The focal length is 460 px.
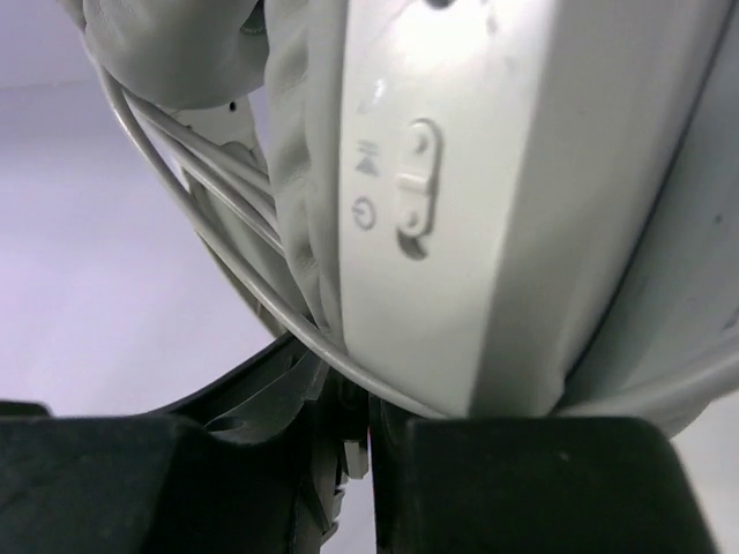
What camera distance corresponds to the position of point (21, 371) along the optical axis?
0.584 meters

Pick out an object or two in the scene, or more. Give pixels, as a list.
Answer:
- cable (208, 186)
- ear cup (473, 231)

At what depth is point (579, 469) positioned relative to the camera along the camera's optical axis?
31 millimetres

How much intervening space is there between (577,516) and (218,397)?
0.538ft

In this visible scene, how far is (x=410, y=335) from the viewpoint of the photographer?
73 mm

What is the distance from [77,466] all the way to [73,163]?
0.780 m

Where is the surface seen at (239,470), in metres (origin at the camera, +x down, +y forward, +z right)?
(0.024, 0.057, -0.017)

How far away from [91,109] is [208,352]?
41.9cm

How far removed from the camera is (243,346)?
0.639m

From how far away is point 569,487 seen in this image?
1.20 inches

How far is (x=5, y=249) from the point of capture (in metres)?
0.619

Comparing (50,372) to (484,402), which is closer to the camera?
(484,402)

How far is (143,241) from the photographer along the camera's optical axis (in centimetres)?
65.3

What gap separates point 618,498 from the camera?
30mm

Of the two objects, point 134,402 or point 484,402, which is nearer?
point 484,402

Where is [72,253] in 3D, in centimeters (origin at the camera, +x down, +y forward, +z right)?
(-3.8, 63.3, -42.0)

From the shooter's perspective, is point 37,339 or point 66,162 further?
point 66,162
